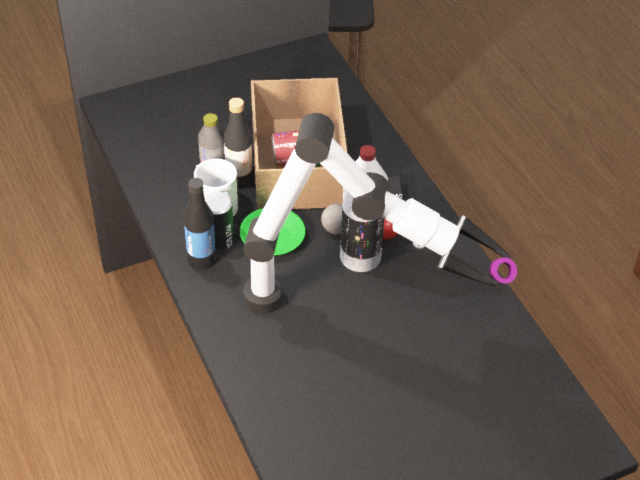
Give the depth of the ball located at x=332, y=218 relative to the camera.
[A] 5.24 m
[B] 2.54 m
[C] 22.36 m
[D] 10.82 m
B
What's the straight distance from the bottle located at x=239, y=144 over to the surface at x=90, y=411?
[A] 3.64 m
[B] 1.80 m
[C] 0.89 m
C
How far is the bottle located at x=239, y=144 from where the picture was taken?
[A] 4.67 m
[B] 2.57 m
B
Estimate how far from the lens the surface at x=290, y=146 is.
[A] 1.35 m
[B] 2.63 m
B
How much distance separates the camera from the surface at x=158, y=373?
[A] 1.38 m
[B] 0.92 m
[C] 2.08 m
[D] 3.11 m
D
